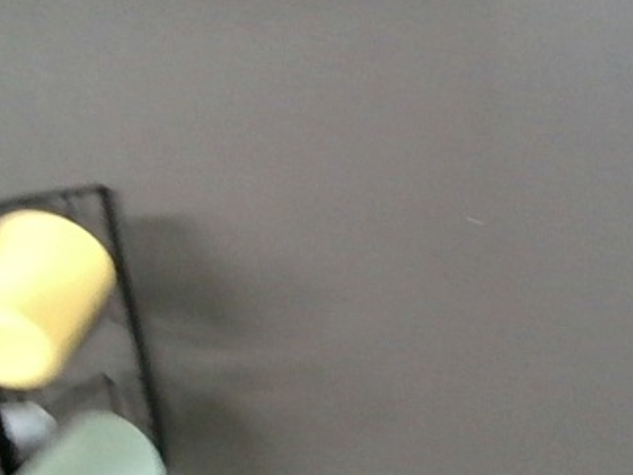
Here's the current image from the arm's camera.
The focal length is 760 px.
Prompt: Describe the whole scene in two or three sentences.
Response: A black wire rack stands at the left edge of the view, holding a yellow cup and a pale green, rounded object that is partly cut off. The rest of the view is a plain grey surface with soft shadows beside the rack. The picture is somewhat blurry.

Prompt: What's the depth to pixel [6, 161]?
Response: It's roughly 562 mm from the lens.

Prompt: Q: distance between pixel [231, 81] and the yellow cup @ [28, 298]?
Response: Close to 202 mm.

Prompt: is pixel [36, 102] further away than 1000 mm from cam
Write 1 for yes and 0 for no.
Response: 0

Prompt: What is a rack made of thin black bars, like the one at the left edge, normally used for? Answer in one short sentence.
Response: It is normally used to hold or store items such as cups and dishes.

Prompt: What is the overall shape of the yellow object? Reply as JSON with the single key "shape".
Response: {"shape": "roughly cylindrical, tapering toward one end"}

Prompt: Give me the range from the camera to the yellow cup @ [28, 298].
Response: About 433 mm.

